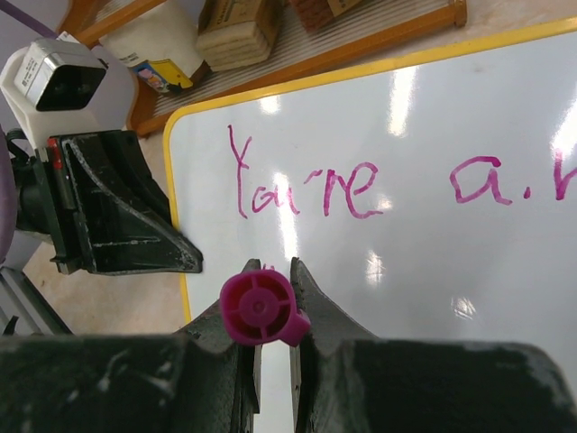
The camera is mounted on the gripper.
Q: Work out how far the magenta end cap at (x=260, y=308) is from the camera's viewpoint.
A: Approximately 78mm
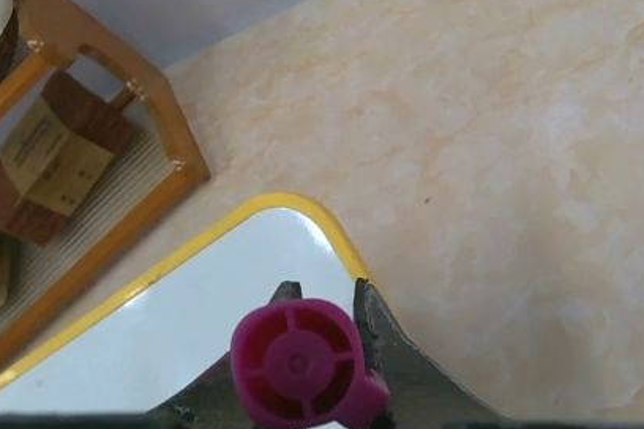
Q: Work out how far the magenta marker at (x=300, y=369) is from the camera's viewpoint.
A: Approximately 78mm
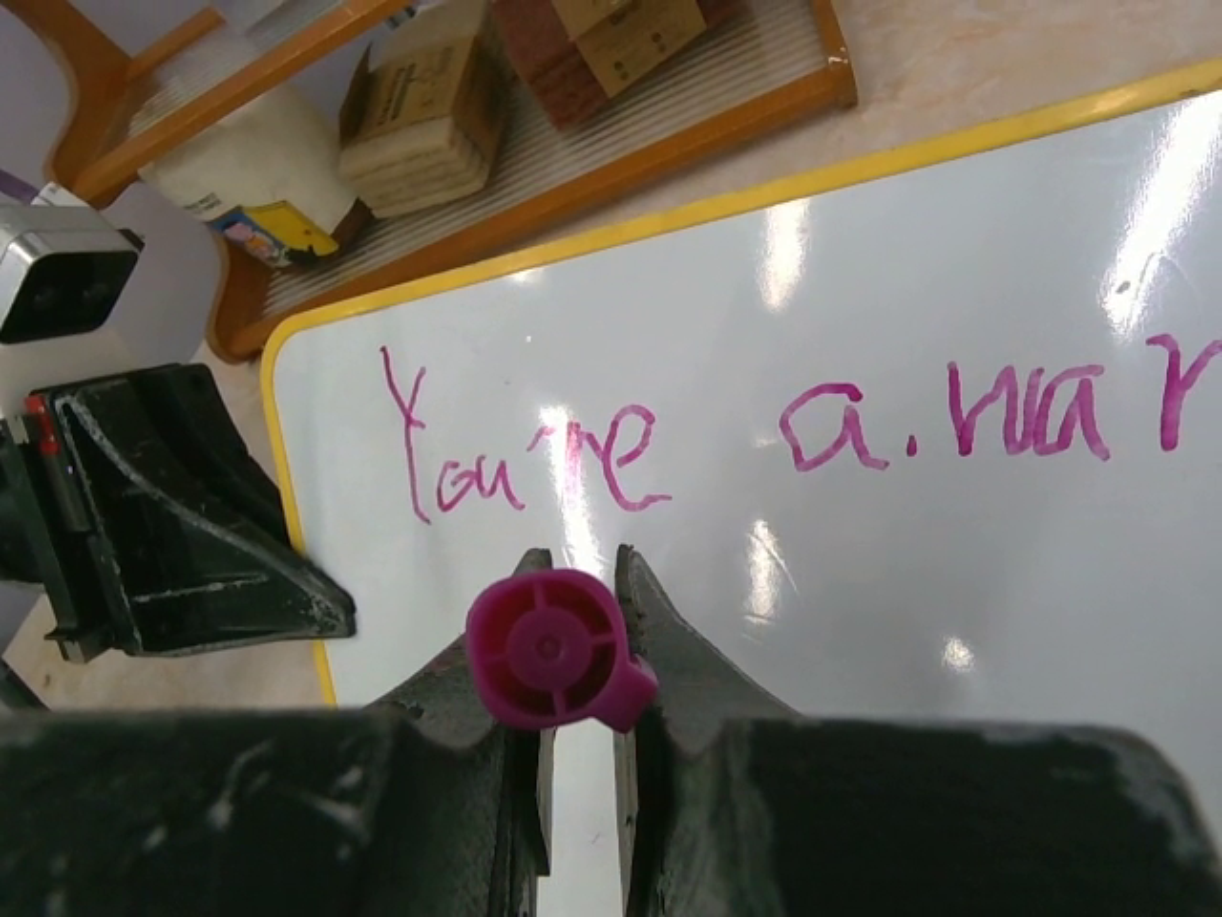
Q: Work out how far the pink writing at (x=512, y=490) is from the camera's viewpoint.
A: Approximately 226mm
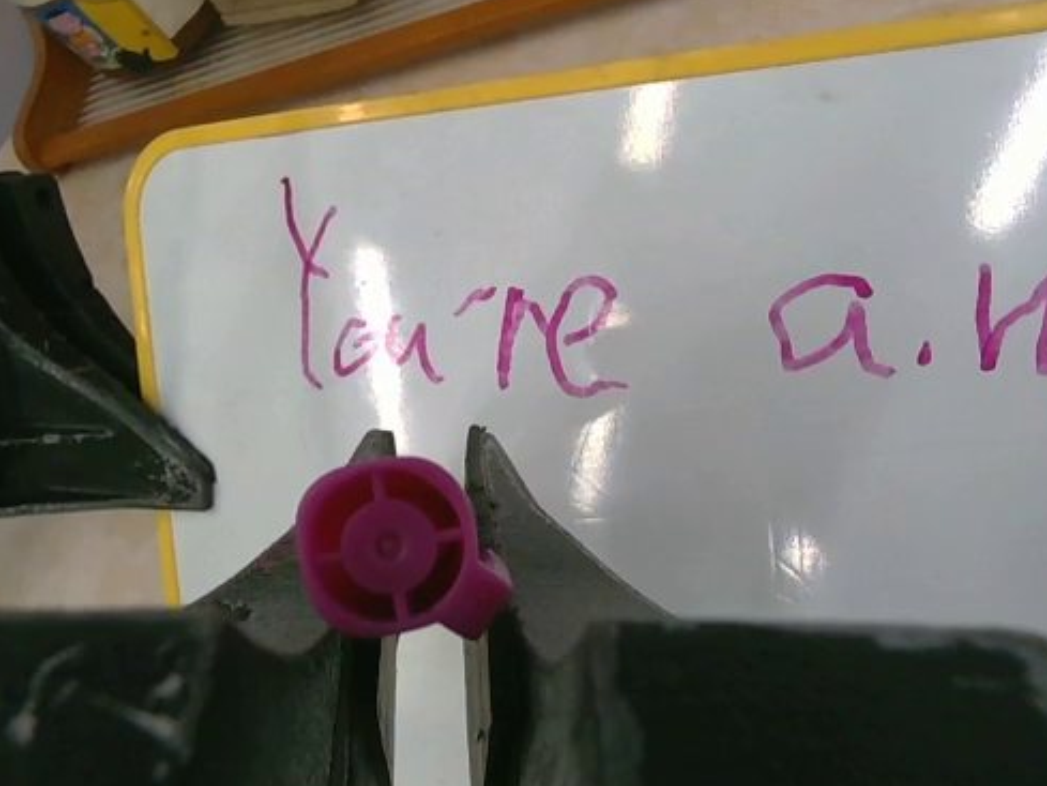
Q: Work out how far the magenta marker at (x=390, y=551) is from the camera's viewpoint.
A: Approximately 78mm
